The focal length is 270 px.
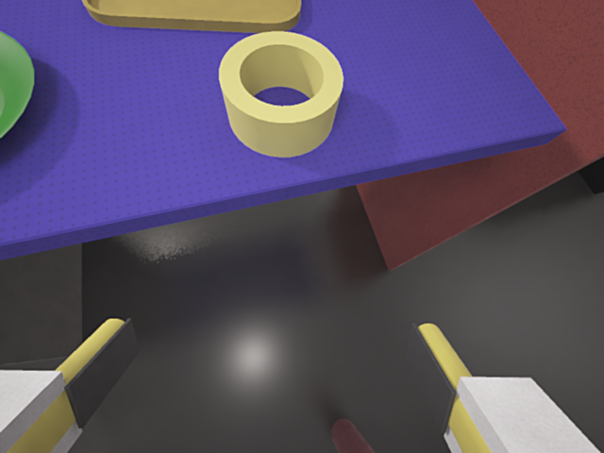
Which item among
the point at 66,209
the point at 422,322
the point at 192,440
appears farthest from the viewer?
the point at 422,322

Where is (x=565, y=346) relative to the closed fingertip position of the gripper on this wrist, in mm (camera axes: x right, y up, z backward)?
(1129, -466, -1047)

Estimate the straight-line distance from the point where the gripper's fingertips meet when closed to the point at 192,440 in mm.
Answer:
1152

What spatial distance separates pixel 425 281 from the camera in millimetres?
1209

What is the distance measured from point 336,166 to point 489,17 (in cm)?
54.2

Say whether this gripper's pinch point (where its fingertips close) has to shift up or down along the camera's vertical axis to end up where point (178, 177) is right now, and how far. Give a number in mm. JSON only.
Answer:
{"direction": "up", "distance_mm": 89}

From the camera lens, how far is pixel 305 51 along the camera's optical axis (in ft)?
0.85

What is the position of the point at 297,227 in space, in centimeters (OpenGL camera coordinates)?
(-2.0, -0.7, -125.5)

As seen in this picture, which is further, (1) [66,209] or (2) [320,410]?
(2) [320,410]

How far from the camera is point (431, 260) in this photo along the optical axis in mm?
1246

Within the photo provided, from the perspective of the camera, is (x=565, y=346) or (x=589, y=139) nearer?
(x=589, y=139)

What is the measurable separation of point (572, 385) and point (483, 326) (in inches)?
15.44

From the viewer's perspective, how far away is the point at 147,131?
0.883 feet

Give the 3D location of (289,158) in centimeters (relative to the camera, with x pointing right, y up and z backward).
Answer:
(-1.3, 6.8, -27.1)

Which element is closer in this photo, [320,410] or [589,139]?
[589,139]

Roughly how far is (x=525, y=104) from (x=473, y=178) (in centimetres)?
36.1

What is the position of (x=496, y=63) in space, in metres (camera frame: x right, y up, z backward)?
(0.246, 0.206, -0.344)

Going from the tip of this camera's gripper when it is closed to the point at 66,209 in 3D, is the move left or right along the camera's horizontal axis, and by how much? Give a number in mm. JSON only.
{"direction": "left", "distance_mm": 192}

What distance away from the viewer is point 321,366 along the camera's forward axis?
1057mm

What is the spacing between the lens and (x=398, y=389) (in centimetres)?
104.9

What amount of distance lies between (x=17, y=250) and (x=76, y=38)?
24.3 centimetres

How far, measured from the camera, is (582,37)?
40.1cm

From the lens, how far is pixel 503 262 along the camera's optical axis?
1269 millimetres

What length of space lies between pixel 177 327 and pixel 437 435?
105.9cm

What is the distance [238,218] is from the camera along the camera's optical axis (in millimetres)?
1250

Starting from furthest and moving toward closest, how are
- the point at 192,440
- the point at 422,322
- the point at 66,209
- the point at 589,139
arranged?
the point at 422,322 > the point at 192,440 > the point at 589,139 > the point at 66,209

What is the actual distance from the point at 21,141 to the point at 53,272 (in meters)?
0.97
